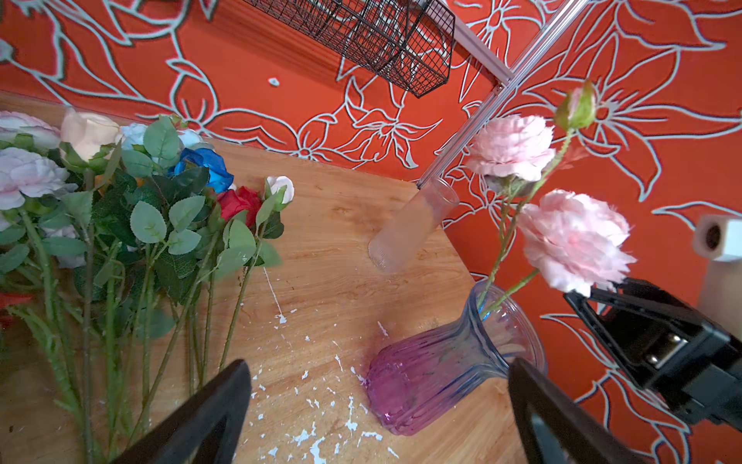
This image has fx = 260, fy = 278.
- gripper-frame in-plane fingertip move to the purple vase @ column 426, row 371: 5.9 centimeters right and 19.0 centimeters down
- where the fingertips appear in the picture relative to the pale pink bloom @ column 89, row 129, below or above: below
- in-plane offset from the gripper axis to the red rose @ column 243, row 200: 18.8 centimeters left and 5.2 centimeters down
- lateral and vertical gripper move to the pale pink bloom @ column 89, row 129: 29.3 centimeters left and 4.8 centimeters up
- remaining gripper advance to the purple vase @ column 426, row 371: 13.5 centimeters
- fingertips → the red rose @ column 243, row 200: 34.9 centimeters
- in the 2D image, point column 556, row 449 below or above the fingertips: below
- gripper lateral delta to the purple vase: 5.9 centimeters right
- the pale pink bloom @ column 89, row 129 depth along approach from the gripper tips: 22.1 centimeters
